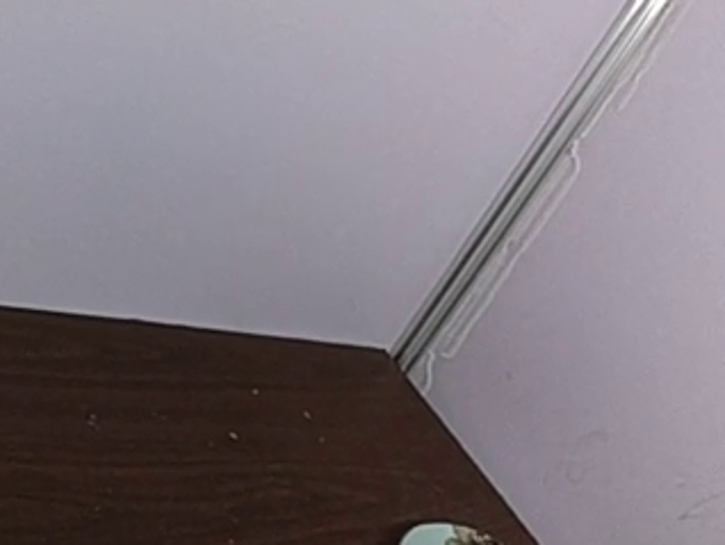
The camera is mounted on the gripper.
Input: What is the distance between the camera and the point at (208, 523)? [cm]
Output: roughly 56 cm
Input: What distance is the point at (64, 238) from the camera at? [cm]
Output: roughly 66 cm
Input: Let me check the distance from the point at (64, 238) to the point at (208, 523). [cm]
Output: roughly 29 cm
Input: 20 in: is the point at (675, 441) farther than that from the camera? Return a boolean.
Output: true
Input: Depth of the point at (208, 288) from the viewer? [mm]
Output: roughly 789 mm
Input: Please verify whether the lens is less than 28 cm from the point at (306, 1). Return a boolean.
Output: false
